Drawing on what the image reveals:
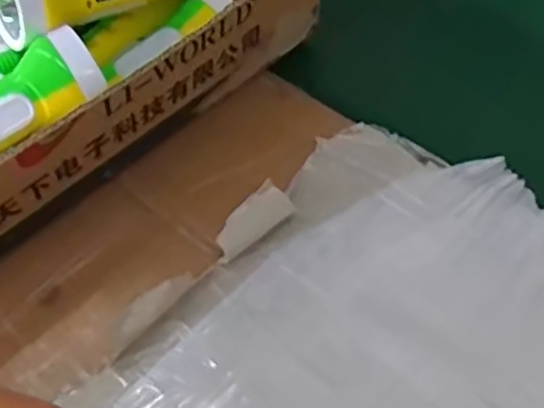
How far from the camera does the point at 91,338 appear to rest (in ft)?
1.224

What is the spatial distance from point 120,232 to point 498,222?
216 millimetres

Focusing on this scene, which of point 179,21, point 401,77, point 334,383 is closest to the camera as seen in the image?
point 334,383

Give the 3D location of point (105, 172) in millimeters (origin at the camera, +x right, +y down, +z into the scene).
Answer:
(-103, -19, 432)

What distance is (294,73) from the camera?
0.978 m

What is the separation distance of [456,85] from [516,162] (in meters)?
0.361

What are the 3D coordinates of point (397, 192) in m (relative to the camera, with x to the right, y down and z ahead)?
(0.074, -0.007, 0.427)

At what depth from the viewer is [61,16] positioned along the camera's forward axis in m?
0.387

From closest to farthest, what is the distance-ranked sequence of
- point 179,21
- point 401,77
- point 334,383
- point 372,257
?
point 334,383, point 372,257, point 179,21, point 401,77

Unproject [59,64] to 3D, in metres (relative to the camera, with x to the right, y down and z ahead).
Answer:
(-0.113, -0.074, 0.368)

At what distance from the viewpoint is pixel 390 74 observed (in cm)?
96.0

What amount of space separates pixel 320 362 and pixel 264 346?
0.029 meters

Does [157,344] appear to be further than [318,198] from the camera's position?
No

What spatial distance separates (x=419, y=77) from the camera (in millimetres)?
961

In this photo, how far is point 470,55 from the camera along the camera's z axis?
928 millimetres

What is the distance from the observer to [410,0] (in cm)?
89.4

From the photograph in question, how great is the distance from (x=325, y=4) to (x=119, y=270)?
661mm

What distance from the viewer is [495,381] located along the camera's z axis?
0.357 meters

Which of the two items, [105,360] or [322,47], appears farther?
[322,47]

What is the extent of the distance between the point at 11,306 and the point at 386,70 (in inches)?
27.11

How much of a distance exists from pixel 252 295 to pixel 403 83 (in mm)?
629

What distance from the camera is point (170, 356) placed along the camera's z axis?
0.368 meters

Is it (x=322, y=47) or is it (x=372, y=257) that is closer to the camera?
(x=372, y=257)
